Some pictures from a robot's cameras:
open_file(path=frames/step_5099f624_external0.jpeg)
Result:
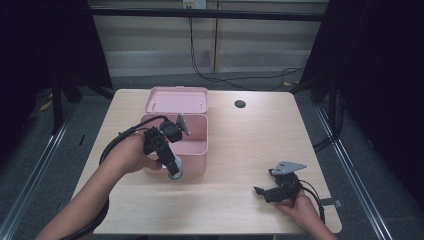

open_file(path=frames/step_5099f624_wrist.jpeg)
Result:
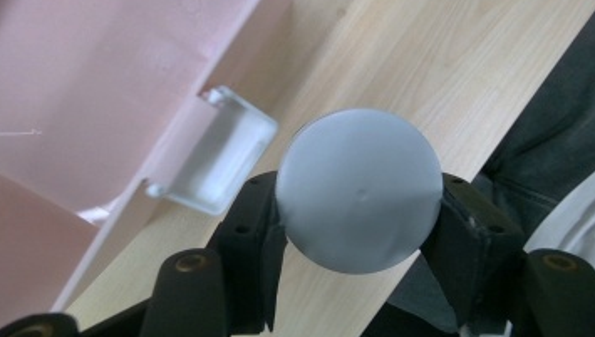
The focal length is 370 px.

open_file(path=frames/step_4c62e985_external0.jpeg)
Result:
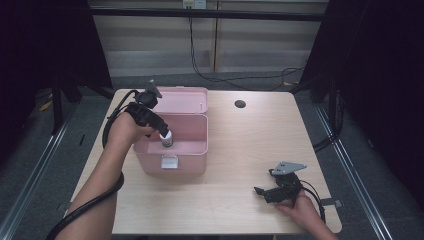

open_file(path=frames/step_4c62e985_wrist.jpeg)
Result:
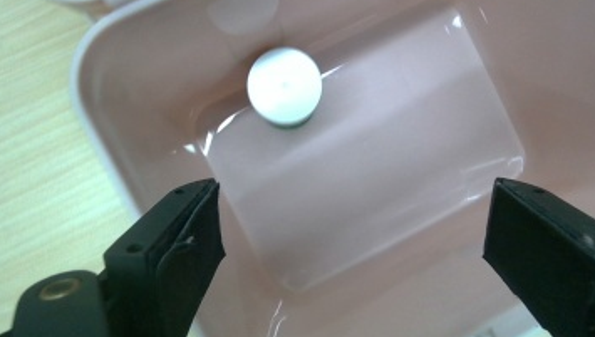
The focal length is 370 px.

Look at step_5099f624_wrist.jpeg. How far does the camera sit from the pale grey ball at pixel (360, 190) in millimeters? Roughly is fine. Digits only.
87
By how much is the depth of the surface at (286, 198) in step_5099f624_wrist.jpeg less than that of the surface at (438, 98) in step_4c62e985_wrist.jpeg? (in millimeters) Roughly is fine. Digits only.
165
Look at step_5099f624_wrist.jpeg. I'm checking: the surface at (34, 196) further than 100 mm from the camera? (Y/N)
Y
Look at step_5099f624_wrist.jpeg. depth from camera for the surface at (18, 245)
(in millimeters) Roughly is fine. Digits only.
195
